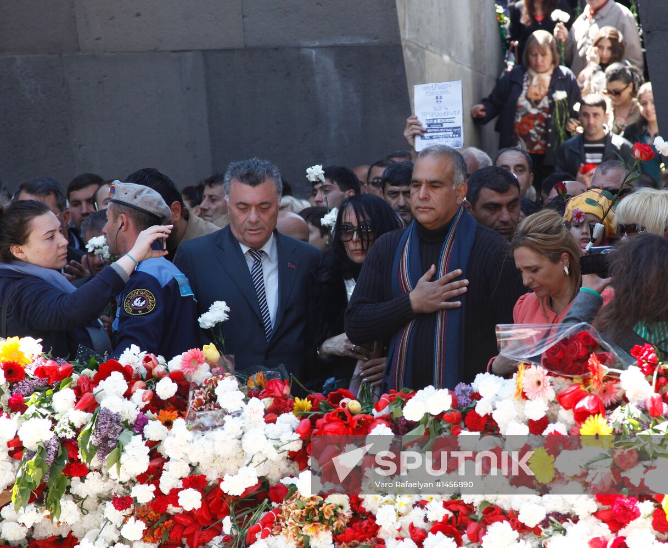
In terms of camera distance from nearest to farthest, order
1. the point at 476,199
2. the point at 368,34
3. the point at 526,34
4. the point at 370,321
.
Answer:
the point at 370,321
the point at 476,199
the point at 368,34
the point at 526,34

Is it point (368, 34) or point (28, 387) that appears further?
point (368, 34)

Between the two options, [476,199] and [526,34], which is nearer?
[476,199]

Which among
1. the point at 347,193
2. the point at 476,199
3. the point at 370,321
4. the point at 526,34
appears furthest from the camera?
the point at 526,34

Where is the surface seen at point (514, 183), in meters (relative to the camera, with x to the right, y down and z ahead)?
(1.01, -0.51, 5.02)

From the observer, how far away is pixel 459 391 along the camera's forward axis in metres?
3.03

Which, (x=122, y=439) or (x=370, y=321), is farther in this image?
(x=370, y=321)

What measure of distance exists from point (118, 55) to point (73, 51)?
0.39m

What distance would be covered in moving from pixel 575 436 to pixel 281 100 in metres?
5.66

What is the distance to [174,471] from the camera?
3.09 m

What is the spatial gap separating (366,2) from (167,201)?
3.64 metres

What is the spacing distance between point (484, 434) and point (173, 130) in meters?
5.66

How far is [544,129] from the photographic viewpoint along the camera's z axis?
8031 millimetres

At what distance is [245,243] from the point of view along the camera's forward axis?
450 cm

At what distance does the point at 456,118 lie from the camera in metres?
5.62

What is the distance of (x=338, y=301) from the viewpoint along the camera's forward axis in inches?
176

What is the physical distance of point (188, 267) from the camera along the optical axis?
446 centimetres

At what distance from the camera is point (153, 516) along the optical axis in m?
3.16

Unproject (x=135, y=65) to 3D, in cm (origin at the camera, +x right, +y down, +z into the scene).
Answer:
(-172, -181, 779)

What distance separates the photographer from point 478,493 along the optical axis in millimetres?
2785

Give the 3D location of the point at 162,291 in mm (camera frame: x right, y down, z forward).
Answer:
(-784, 82, 4109)

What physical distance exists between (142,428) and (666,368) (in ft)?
5.99

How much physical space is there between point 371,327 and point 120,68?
484 centimetres
